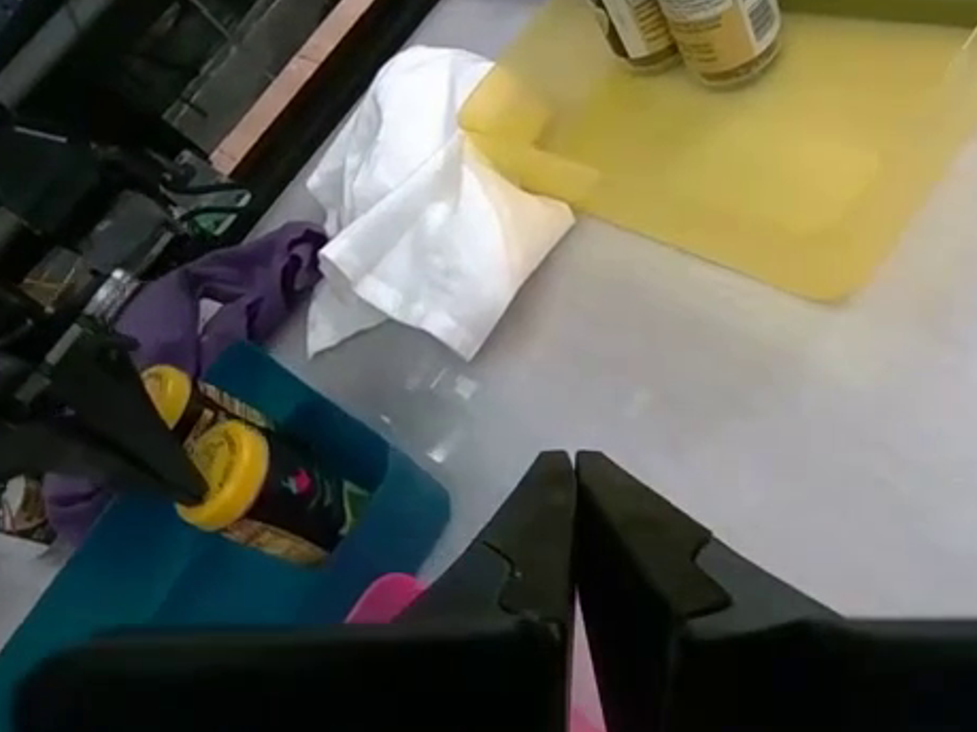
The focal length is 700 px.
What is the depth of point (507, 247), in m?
0.399
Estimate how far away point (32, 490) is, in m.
0.517
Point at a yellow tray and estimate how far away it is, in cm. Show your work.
Location: (771, 175)
Endpoints: (475, 138), (965, 138)
Size in pixels = 965 − 475 = 490 px
True size ≈ 25.3 cm
Distance = focal length × true size / size in pixels = 700 × 25.3 / 490 = 36.1 cm
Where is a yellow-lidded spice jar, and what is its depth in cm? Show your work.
Location: (720, 9)
Endpoints: (671, 31), (780, 31)
Size in pixels = 780 − 671 = 109 px
True size ≈ 6.1 cm
Distance = focal length × true size / size in pixels = 700 × 6.1 / 109 = 39.2 cm
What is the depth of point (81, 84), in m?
0.784
